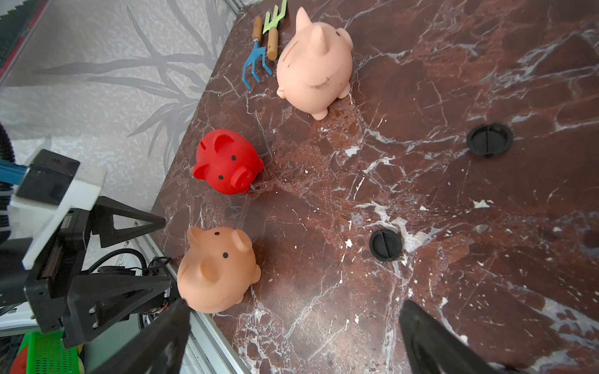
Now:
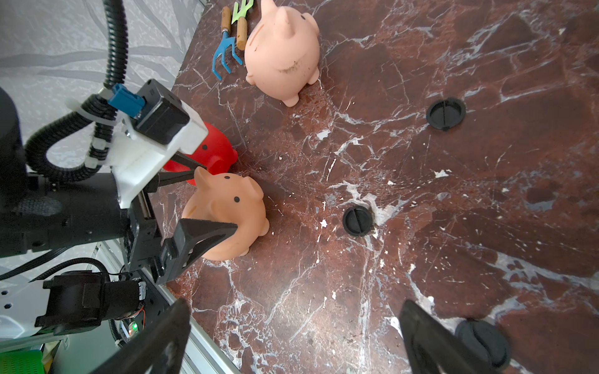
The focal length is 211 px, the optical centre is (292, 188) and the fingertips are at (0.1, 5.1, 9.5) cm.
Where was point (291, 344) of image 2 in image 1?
[310, 363]
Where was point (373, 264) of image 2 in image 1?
[401, 292]
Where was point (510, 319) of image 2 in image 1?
[557, 373]
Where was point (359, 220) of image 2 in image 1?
[387, 244]
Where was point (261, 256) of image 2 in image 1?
[283, 269]
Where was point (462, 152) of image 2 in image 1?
[507, 183]
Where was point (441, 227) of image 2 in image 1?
[479, 261]
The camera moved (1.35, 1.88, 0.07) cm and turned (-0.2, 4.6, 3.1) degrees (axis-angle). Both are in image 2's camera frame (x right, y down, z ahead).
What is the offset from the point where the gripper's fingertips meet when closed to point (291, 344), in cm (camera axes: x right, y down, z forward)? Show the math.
In image 1: (310, 363)
Lens distortion: small, but non-square pixels can throw off triangulation
Depth by eye ~ 26.5 cm
Right of the camera ~ -0.2 cm
Down from the camera ~ 18.4 cm
Offset = (right, down, depth) - fingertips = (-0.2, 18.4, 26.5) - (0.1, 5.1, 9.5) = (-0.3, 13.3, 17.0) cm
If I closed now, would that point be between the fingertips? no
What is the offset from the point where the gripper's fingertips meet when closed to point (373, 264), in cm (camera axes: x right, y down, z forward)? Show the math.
In image 1: (401, 292)
Lens distortion: small, but non-square pixels can throw off triangulation
Depth by eye ~ 24.0 cm
Right of the camera ~ 9.2 cm
Down from the camera ~ 8.1 cm
Offset = (right, down, depth) - fingertips = (9.2, 8.1, 24.0) - (0.1, 5.1, 9.5) = (9.1, 3.0, 14.5) cm
If I closed now, would that point be between the fingertips? no
